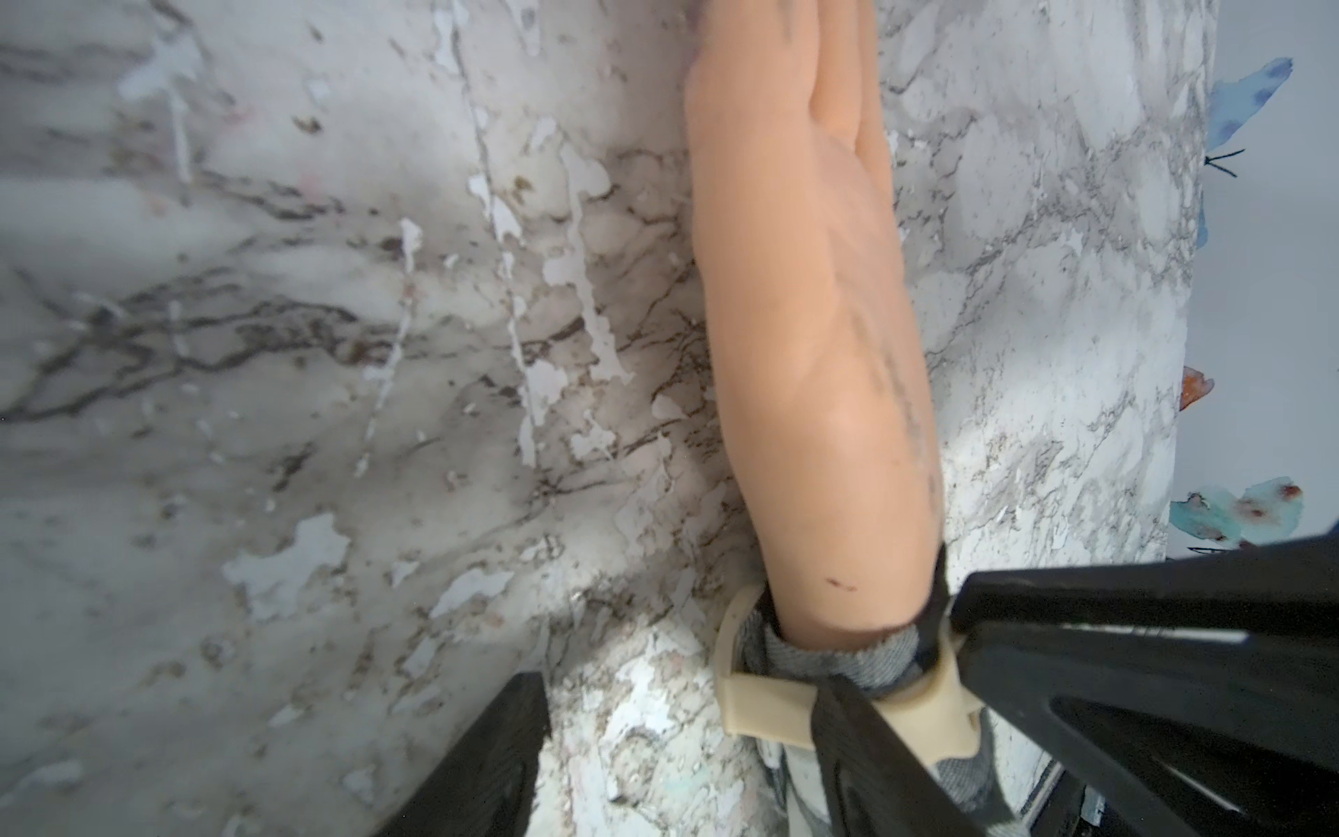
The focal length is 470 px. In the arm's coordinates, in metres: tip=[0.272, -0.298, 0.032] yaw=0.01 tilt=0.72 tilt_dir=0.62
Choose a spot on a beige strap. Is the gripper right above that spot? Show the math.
Beige strap: at (769, 702)
Going straight down, the gripper lands at: (625, 647)
Error right in the picture: about 0.022 m
Error up in the picture: about -0.008 m
Picture right, in the arm's axes = (cos(yaw), sin(yaw)) = (cos(0.01), sin(0.01)) = (1.000, 0.010)
Picture up, in the arm's axes = (-sin(yaw), cos(yaw)) = (-0.010, 1.000)
Move = error right * picture right + error up * picture up = 0.022 * (1.000, 0.010) + (-0.008) * (-0.010, 1.000) = (0.022, -0.008) m
Target = tip + move = (0.272, -0.298) + (0.022, -0.008) = (0.294, -0.306) m
Length of the move = sqrt(0.022^2 + (-0.008)^2) = 0.023 m
Lined up (within 0.02 m)? 0.023 >= 0.02, so no
